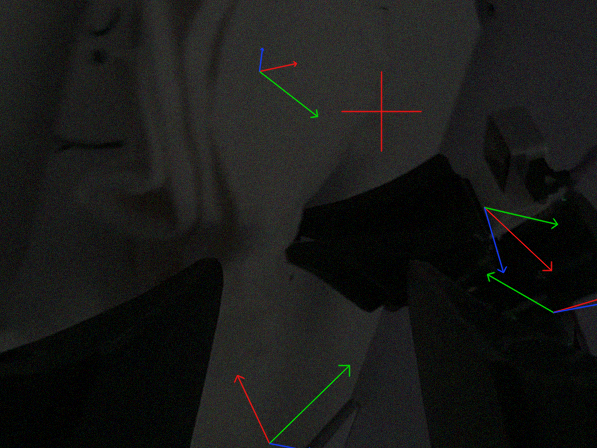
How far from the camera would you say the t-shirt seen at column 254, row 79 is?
16.2 cm
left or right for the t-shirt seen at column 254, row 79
left
